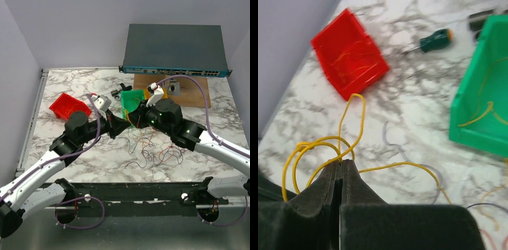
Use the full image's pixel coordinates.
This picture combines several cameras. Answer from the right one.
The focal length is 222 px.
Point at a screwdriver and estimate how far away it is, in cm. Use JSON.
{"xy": [431, 41], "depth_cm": 42.0}
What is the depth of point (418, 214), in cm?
3.3
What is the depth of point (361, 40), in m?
0.538
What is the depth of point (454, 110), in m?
0.311
